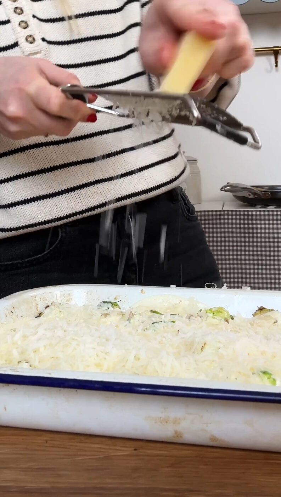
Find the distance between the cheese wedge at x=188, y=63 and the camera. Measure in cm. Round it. Close to 85 cm.
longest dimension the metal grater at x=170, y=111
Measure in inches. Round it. Looks like 9 in.
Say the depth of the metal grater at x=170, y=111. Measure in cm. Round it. 84 cm or so.
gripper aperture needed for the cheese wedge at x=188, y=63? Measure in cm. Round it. Best guess: 4 cm.
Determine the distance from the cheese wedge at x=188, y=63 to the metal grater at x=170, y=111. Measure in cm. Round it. Best guess: 6 cm.
